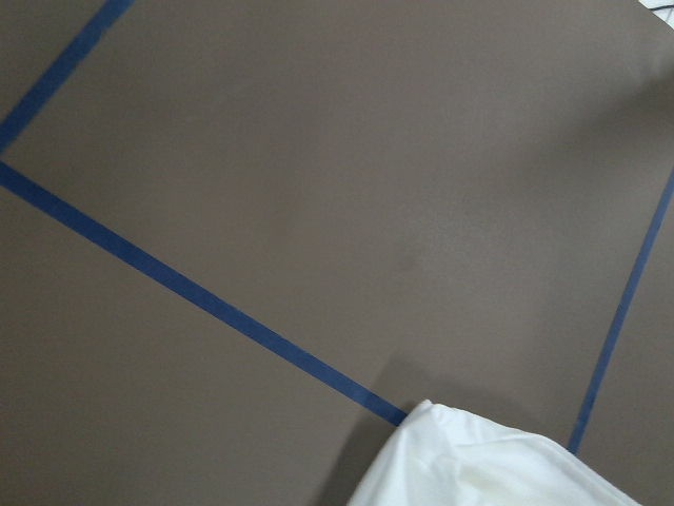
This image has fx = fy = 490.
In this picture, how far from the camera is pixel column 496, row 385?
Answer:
Looks like 33.6 cm.
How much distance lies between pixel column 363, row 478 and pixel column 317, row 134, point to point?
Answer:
Looks like 21.6 cm.
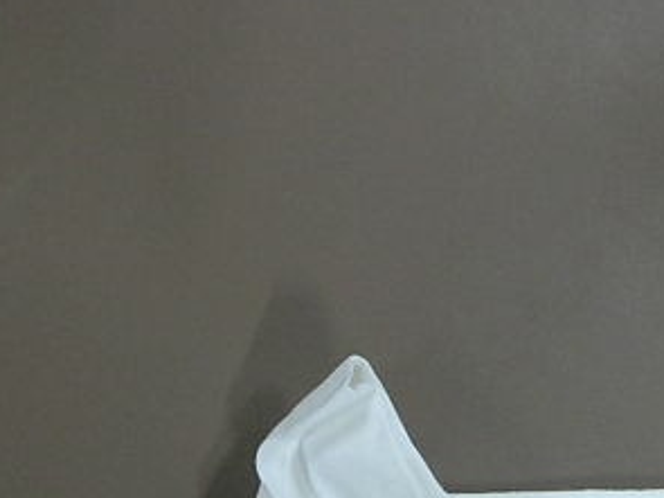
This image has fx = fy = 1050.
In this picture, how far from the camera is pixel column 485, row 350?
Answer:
Looks like 33.6 cm.
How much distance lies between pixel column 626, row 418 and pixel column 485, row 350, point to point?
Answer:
Looks like 5.4 cm.
